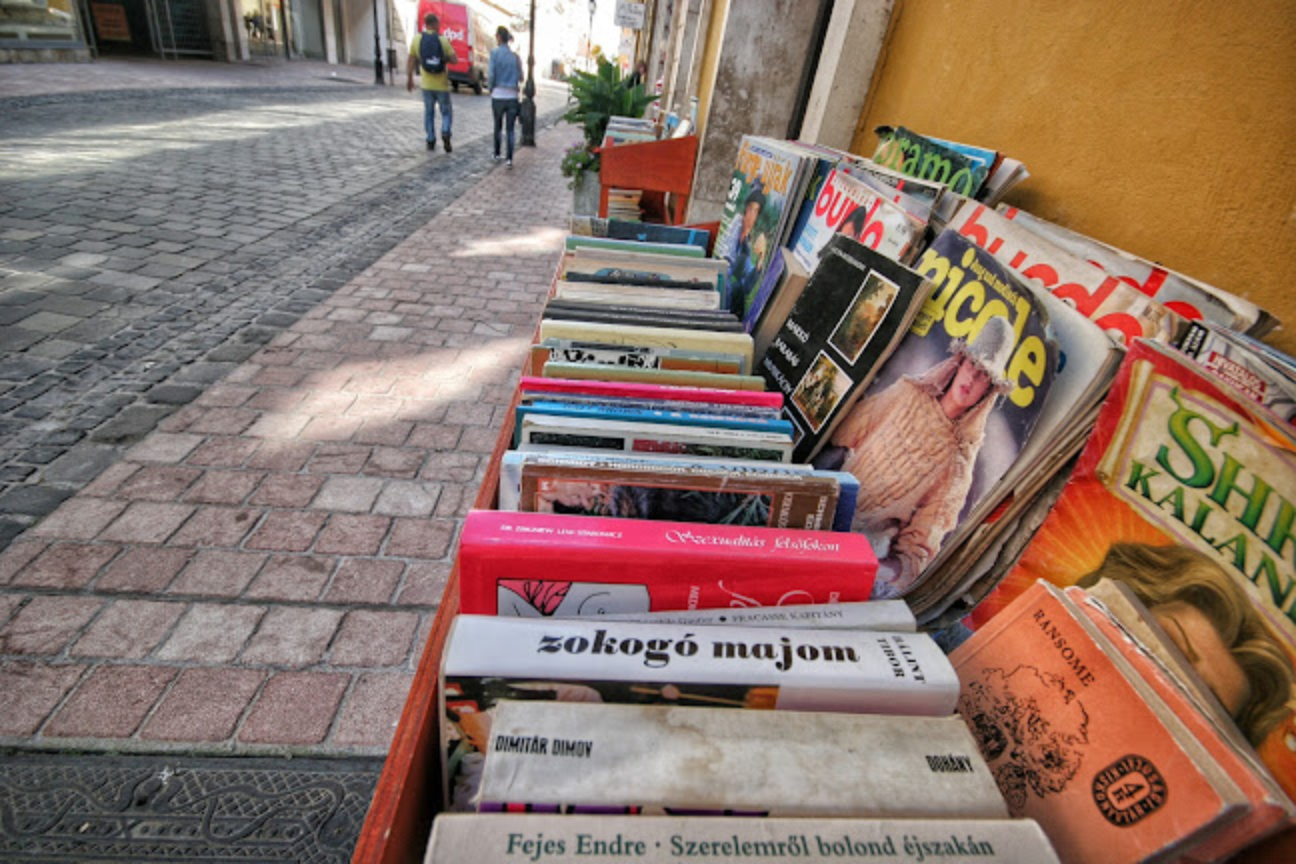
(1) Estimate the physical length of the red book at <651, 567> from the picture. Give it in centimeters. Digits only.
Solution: 21.5
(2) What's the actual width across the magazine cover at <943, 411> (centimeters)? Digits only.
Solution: 21.8
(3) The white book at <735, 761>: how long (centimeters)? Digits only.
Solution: 21.0
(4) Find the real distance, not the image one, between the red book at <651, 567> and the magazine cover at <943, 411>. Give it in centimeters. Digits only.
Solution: 21.8
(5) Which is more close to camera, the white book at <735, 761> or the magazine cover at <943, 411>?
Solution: white book
